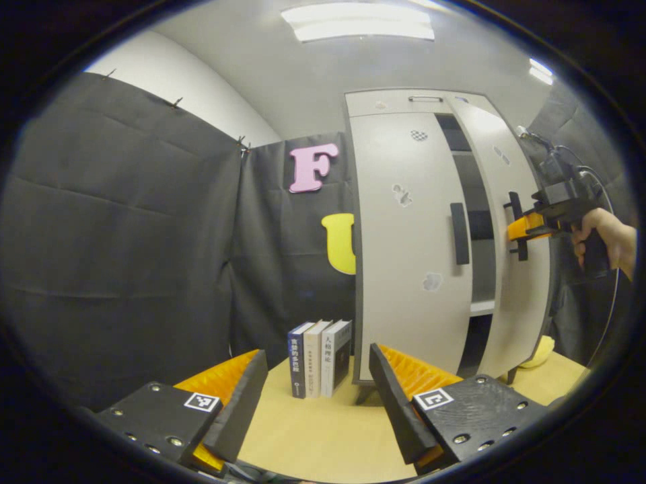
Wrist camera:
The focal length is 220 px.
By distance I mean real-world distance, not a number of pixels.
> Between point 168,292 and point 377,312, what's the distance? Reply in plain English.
Looks like 81.9 cm.
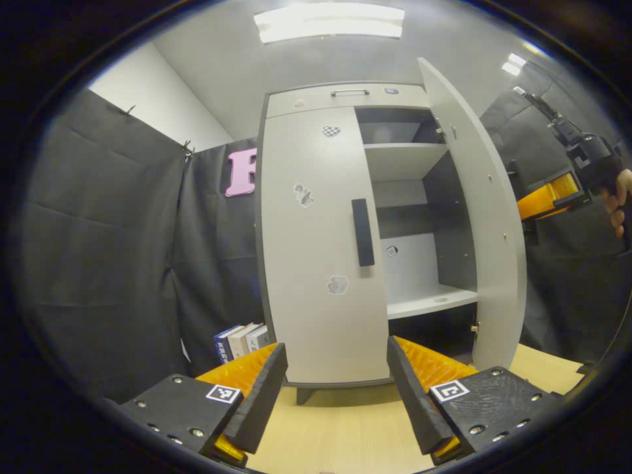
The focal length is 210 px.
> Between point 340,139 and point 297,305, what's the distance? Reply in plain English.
Looks like 47.4 cm.
